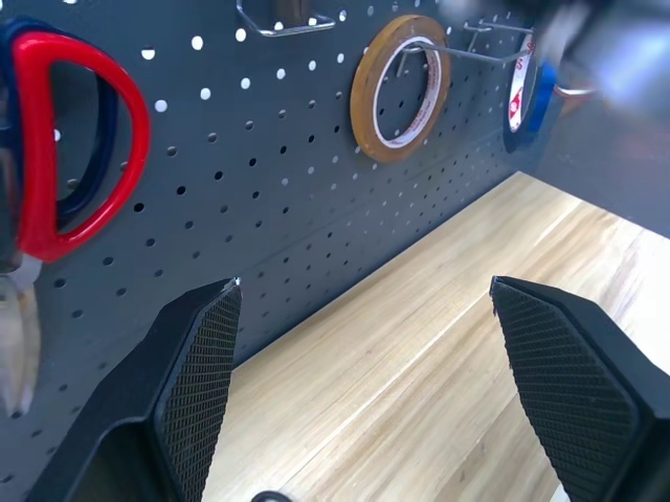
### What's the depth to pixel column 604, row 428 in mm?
65 mm

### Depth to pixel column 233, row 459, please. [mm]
290 mm

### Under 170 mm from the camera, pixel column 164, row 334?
yes

